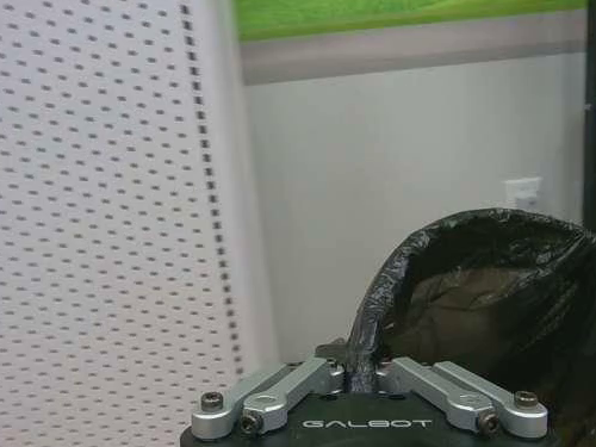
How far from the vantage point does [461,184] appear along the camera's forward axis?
3.357 feet

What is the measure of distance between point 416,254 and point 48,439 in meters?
0.494

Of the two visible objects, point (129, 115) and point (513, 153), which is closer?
point (129, 115)

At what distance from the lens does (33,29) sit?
0.454m

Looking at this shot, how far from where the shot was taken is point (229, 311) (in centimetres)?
51.5

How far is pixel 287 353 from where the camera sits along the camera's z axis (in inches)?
42.80

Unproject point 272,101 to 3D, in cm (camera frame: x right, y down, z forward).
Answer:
(-5.2, -25.1, 99.2)

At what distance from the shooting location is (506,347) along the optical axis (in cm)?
26.9

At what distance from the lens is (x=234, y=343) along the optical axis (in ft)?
1.694

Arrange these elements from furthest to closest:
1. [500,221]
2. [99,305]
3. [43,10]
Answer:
[99,305]
[43,10]
[500,221]

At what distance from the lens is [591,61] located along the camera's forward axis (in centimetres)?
87.0

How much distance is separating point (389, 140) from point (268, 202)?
0.291 m

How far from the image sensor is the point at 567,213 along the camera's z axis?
3.368 feet

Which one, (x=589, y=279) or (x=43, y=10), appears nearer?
(x=589, y=279)

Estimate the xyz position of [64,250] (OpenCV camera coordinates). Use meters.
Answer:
(-0.235, 0.028, 0.489)

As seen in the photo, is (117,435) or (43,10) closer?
(43,10)

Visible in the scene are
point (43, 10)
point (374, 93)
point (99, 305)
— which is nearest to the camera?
point (43, 10)

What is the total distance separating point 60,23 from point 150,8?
83 mm

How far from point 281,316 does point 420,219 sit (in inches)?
15.06

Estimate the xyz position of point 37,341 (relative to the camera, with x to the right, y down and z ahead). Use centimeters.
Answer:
(-27.4, 12.5, 50.5)

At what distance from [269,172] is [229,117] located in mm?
514

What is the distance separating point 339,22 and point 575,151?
0.588 meters

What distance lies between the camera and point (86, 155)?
18.64 inches
